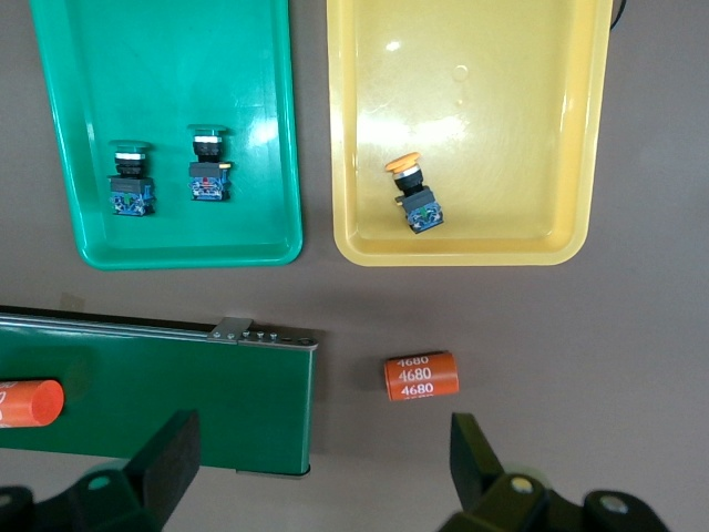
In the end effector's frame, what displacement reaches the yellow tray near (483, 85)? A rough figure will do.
Right 14 cm, then up 21 cm, then forward 30 cm
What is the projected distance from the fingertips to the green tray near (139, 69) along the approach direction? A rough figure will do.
Approximately 32 cm
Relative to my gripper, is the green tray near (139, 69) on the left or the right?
Left
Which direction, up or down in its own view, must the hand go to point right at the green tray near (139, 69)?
Up
